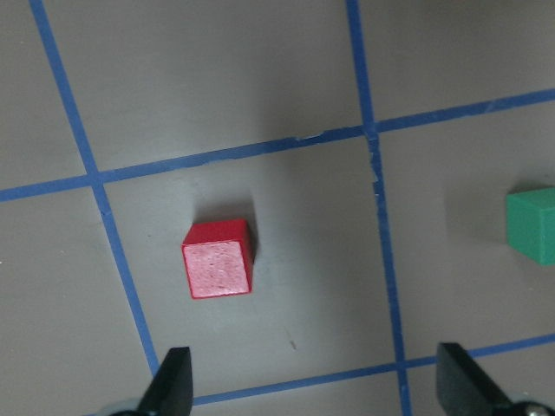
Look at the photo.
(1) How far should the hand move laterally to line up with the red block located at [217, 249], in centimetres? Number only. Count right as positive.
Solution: -6.2
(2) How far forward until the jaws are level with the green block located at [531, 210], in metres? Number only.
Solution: 0.177
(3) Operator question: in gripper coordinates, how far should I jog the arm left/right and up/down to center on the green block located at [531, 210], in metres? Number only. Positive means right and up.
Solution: [+0.193, +0.037]
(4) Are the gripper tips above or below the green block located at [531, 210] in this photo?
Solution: below
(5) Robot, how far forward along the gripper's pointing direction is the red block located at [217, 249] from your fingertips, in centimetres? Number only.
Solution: 15.3
